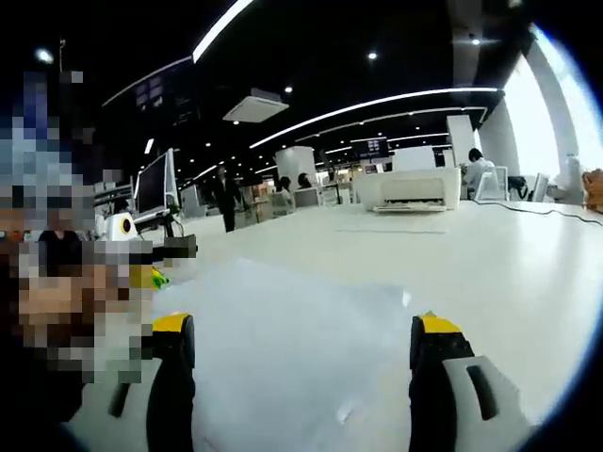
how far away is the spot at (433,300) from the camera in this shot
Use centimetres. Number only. 15.5
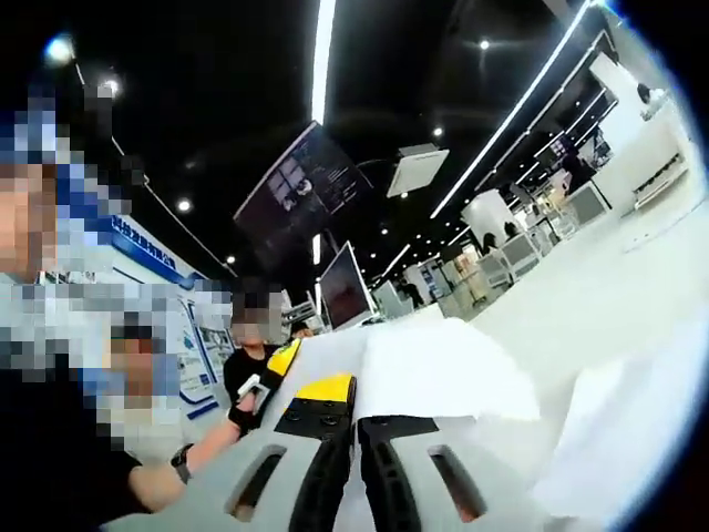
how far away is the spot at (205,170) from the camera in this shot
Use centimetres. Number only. 201.4
